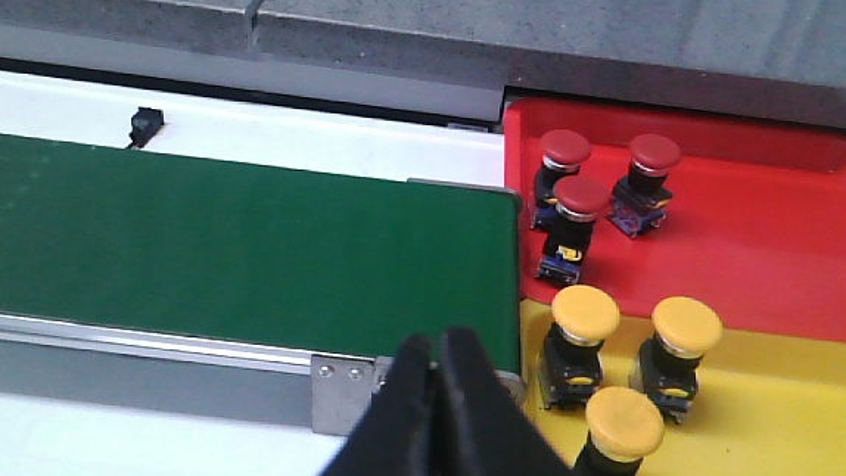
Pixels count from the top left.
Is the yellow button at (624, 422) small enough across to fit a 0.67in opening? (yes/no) no
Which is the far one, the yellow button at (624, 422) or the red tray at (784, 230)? red tray
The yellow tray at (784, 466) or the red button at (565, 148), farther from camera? red button
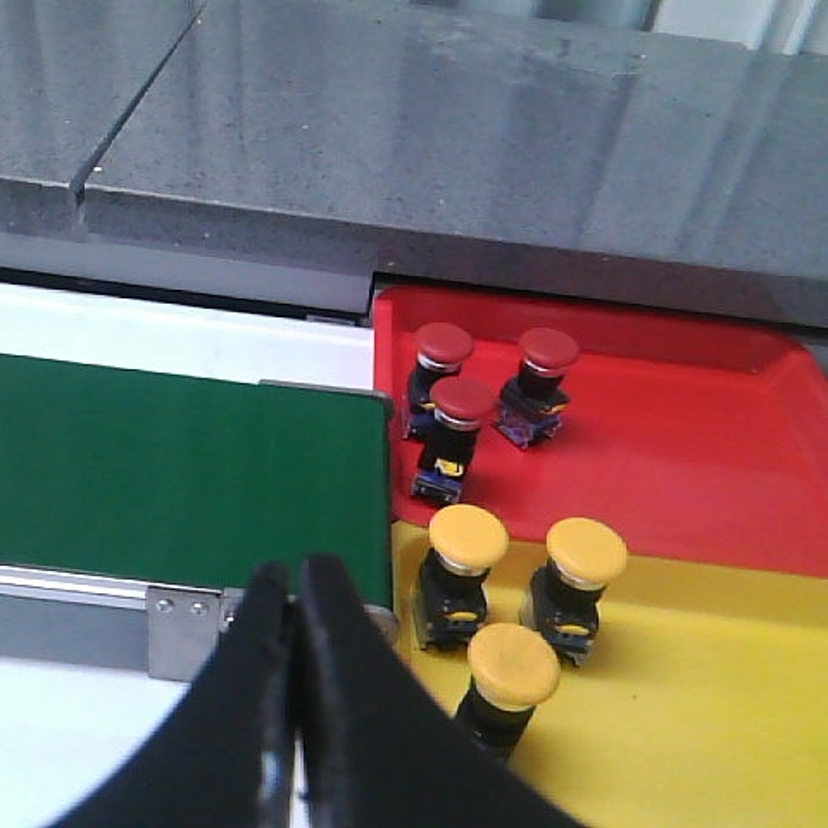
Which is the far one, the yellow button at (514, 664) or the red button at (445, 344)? red button
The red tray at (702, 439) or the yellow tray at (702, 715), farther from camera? red tray
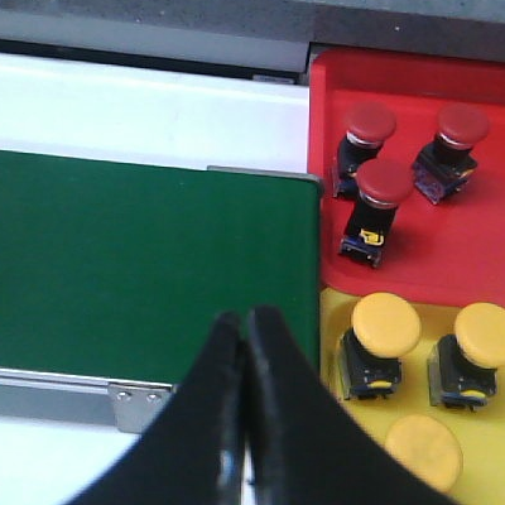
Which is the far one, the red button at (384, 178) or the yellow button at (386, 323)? red button
